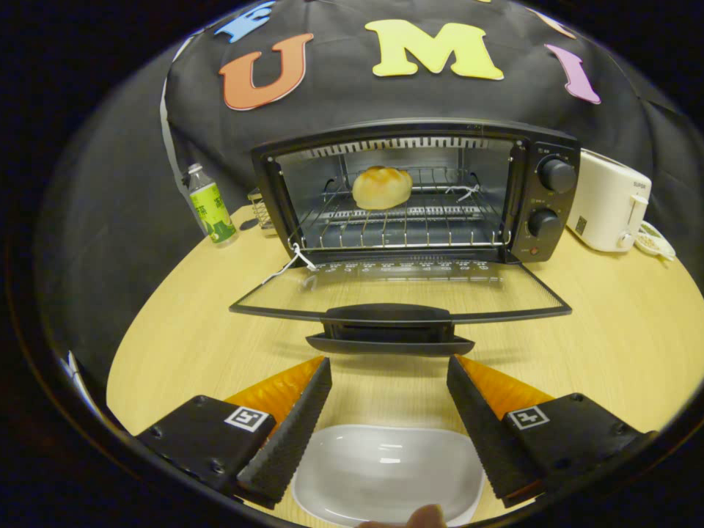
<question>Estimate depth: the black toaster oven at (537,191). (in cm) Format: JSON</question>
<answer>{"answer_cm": 16.6}</answer>
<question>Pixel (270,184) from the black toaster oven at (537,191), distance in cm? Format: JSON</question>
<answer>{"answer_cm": 26.6}</answer>
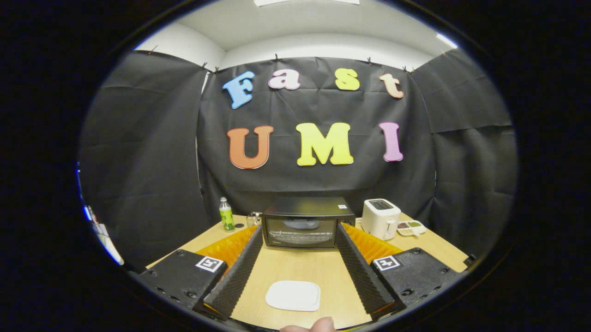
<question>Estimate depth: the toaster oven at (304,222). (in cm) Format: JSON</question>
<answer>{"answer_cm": 46.7}</answer>
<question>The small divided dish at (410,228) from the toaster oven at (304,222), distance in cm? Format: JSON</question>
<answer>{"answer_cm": 53.8}</answer>
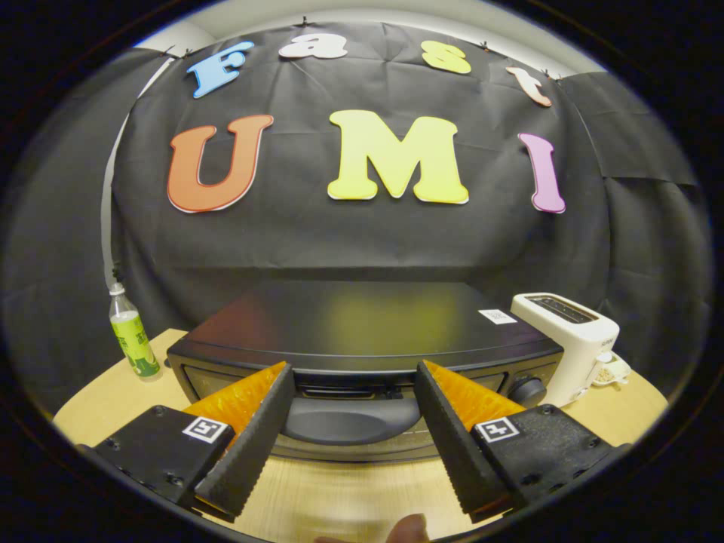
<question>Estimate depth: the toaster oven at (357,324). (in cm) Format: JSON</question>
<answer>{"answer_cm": 19.9}</answer>
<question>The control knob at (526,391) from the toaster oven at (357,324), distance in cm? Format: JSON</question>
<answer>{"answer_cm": 15.5}</answer>
